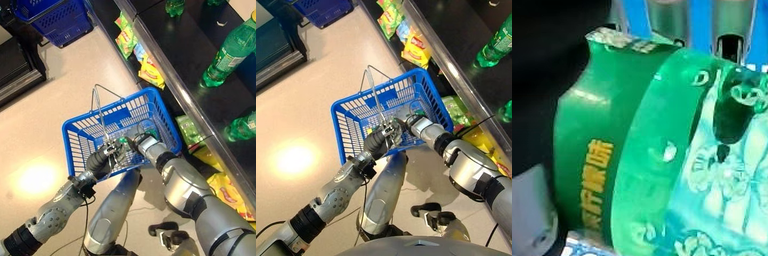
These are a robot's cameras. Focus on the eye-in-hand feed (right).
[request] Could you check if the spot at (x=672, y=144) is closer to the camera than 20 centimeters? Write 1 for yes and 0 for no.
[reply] 1
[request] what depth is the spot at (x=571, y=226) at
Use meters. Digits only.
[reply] 0.106
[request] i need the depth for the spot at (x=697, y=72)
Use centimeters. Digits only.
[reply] 9.8
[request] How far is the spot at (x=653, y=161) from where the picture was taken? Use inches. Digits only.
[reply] 3.7
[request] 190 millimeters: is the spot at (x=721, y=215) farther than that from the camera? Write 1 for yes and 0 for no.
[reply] 0
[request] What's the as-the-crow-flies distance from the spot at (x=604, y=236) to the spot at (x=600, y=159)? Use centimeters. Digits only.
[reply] 2.3
